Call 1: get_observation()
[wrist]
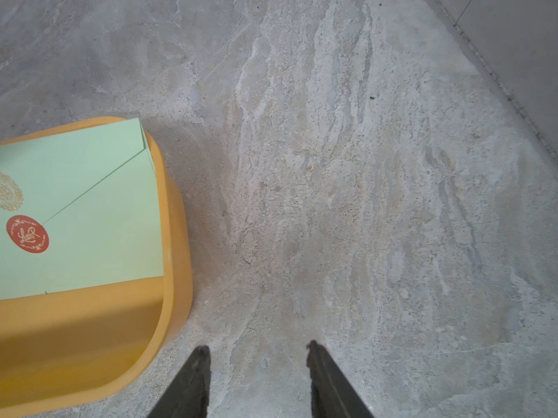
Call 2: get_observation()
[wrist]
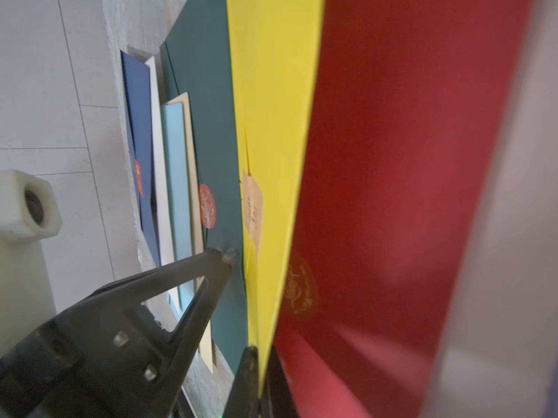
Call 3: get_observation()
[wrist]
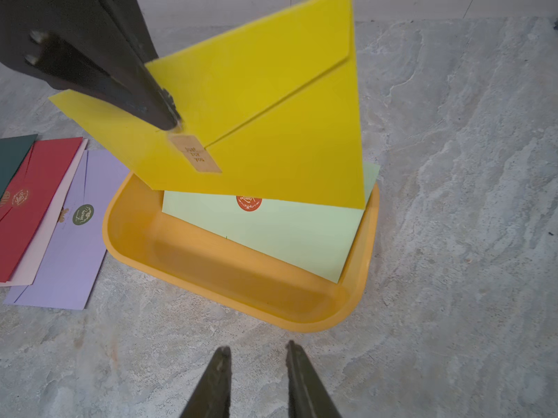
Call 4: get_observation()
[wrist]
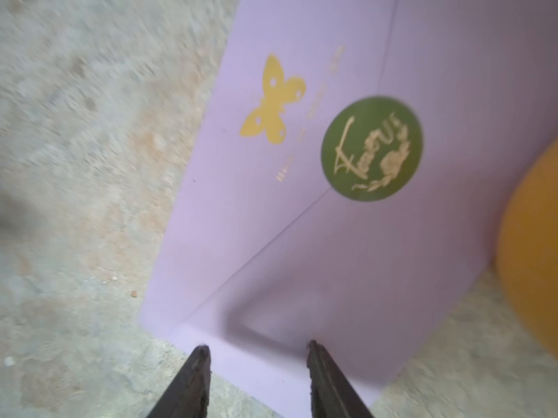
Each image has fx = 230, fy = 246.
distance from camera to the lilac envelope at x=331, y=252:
9 centimetres
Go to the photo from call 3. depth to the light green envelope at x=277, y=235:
25 centimetres
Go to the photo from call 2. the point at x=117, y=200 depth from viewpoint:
42 centimetres
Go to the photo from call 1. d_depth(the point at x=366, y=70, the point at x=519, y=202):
4 centimetres
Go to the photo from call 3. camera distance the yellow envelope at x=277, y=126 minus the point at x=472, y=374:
-7 centimetres
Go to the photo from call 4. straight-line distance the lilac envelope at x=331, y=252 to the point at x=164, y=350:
10 centimetres
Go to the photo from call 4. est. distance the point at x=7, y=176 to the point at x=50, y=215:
3 centimetres
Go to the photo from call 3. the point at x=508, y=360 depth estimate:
21 centimetres
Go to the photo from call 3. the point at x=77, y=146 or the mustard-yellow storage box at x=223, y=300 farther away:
the point at x=77, y=146
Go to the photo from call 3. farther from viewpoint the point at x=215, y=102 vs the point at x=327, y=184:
the point at x=327, y=184
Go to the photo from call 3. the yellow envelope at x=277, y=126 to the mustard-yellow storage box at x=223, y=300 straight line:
13 centimetres
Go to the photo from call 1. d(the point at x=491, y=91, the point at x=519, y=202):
10 centimetres
